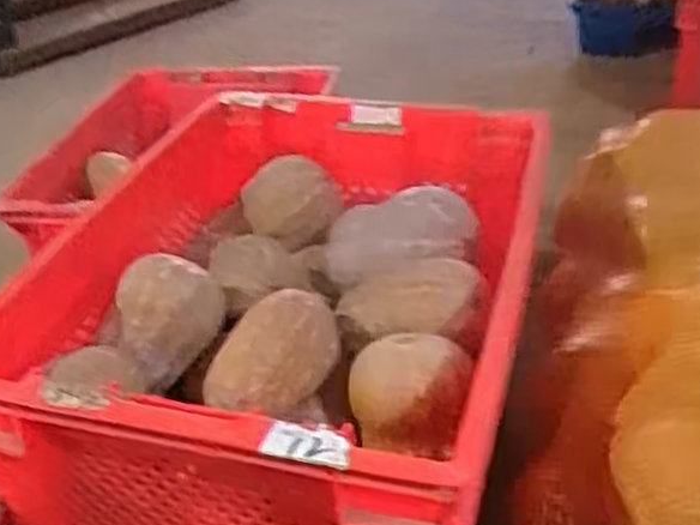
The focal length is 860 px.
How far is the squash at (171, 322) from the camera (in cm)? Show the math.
Edge pixels: (161, 252), (161, 391)
Real span ≈ 13.2 cm
Span in the image = 391 − 252 = 139 px
Distance = focal length × real span ÷ span in the image = 860 × 13.2 ÷ 139 = 81.7 cm
